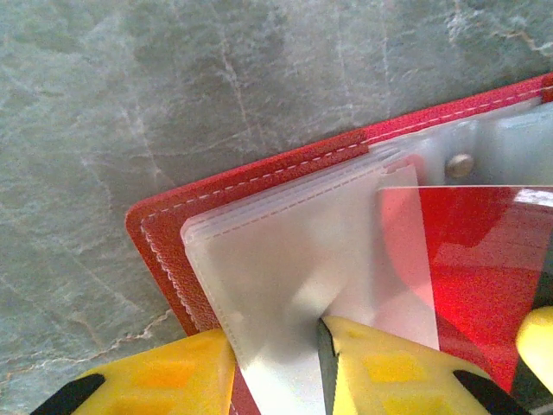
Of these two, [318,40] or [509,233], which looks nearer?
[318,40]

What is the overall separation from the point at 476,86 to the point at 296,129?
0.045 m

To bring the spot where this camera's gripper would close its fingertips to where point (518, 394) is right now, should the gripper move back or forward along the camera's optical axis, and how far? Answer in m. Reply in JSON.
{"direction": "forward", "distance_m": 0.032}

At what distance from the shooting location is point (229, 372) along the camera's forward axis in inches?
3.33

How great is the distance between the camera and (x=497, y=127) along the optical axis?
8.2cm

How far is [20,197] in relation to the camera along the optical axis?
0.073 m

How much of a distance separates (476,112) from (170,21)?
72 millimetres

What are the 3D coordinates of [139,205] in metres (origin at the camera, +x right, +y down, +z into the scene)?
(-0.031, -0.001, 0.078)

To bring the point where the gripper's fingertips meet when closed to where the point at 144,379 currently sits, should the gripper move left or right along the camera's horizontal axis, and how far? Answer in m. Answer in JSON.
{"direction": "left", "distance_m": 0.027}

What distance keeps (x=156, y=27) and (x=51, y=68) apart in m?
0.022

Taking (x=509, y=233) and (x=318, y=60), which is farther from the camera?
(x=509, y=233)

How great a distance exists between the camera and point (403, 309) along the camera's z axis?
9.7 cm

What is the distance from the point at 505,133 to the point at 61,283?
4.54 inches

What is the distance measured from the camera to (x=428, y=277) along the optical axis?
3.77 inches

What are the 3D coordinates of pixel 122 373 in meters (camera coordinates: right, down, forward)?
(-0.029, 0.032, 0.066)

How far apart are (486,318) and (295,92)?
3.49 inches

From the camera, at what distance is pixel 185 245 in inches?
3.00

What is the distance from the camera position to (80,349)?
0.303ft

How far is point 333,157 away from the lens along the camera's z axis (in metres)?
0.081

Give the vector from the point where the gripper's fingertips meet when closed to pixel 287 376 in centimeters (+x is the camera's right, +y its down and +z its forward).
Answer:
(0.3, 1.3, 0.3)

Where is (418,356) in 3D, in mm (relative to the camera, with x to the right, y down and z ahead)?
(29, 30, 68)

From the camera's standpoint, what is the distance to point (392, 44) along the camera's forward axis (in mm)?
73

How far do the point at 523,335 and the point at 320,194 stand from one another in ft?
0.224

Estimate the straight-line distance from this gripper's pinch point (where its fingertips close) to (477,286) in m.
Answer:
0.060

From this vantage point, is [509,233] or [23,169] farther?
[509,233]
